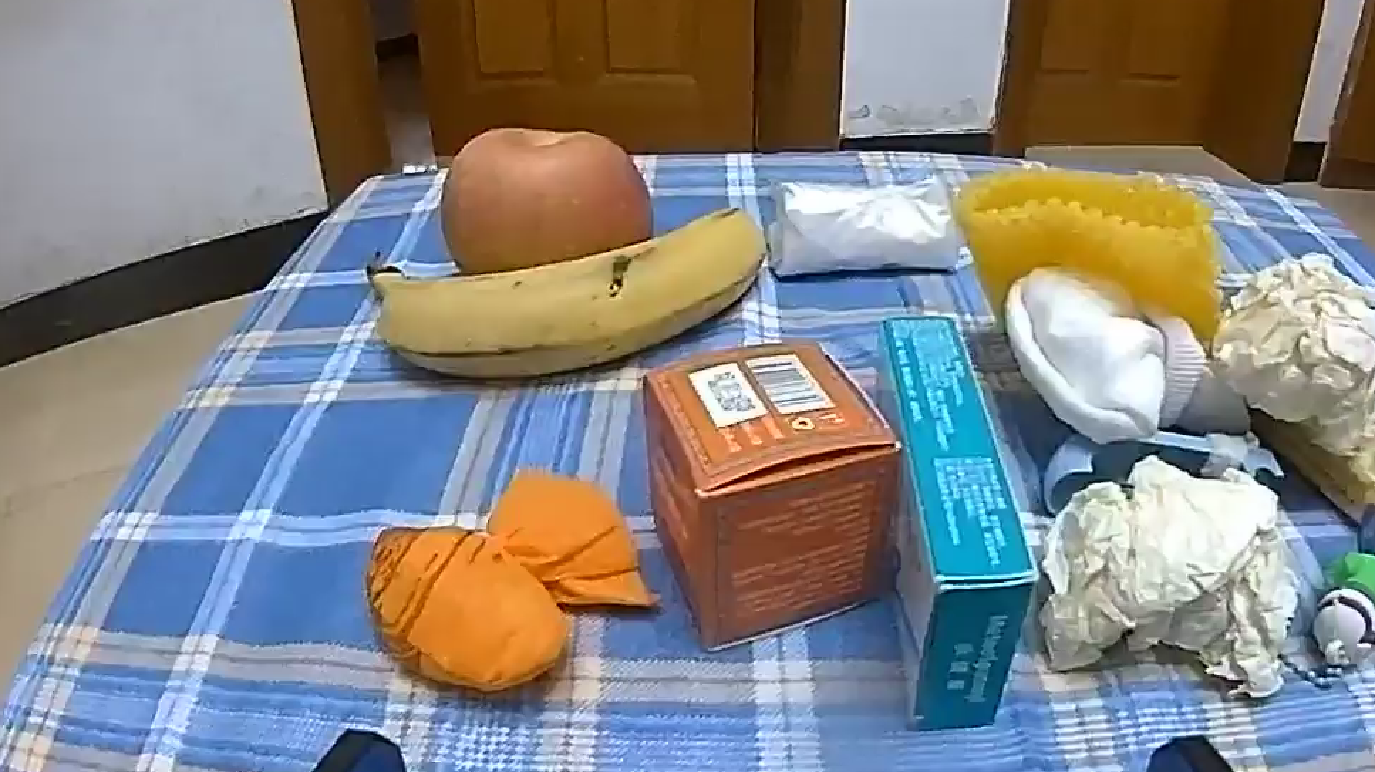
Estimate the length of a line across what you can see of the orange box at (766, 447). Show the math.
Actual size ≈ 6.4 cm
Opposite edges: (737, 349), (818, 616)
Size in the image = sqrt((818 - 737)^2 + (616 - 349)^2) = 279 px
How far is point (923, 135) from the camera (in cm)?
167.4
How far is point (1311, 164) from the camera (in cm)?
202.5
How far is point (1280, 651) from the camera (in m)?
0.198
